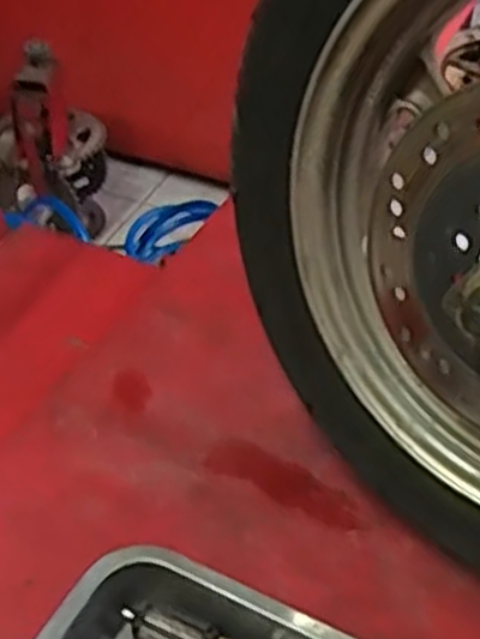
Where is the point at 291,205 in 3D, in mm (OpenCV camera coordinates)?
(30, -68, 558)

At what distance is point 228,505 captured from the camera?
0.62 metres

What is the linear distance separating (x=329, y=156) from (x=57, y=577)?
1.042 ft

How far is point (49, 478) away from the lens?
62.9 centimetres

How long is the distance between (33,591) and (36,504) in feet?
0.23

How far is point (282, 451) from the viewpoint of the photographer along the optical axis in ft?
2.14

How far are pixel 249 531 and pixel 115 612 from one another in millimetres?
116

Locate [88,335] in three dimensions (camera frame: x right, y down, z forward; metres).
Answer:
(-0.129, 0.014, 0.749)

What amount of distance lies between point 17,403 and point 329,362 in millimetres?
257

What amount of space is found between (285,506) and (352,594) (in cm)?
8.1

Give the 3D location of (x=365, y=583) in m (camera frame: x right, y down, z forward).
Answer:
(0.082, 0.172, 0.571)

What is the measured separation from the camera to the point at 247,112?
0.55 meters

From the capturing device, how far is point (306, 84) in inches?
20.00

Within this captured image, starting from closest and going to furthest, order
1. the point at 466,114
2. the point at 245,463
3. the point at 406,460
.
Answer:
the point at 466,114 < the point at 406,460 < the point at 245,463

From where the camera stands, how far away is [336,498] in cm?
62.2

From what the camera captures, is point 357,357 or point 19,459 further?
point 19,459

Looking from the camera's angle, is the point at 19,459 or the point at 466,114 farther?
the point at 19,459

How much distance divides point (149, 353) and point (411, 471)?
258mm

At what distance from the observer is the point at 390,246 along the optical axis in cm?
48.9

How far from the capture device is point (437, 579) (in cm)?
57.9

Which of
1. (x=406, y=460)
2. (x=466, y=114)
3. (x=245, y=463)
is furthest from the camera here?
(x=245, y=463)

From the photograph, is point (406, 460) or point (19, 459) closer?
point (406, 460)

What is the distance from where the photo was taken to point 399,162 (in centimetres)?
46.4
